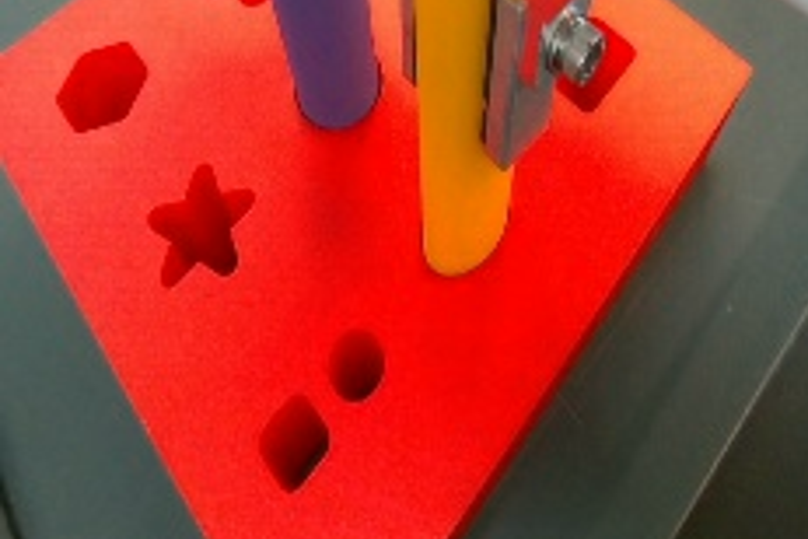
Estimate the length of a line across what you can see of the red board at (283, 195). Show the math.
Actual span ≈ 23.6 cm
Endpoints: (39, 33), (557, 378)
Span in the image = √((557 - 39)² + (378 - 33)²) = 622 px
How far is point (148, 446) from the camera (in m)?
0.213
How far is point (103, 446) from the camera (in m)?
0.213
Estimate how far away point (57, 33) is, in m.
0.232
